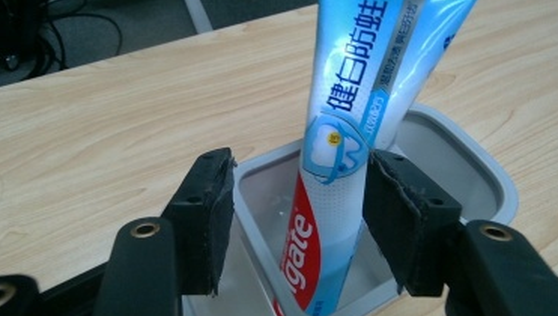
the point at (184, 75) camera range: 33.9 centimetres.
deeper of the point at (0, 128) and the point at (324, 167): The point at (0, 128).
the point at (131, 36) distance from lens: 134.1 centimetres.
d(the point at (131, 36), the point at (0, 128)): 120.7 centimetres.
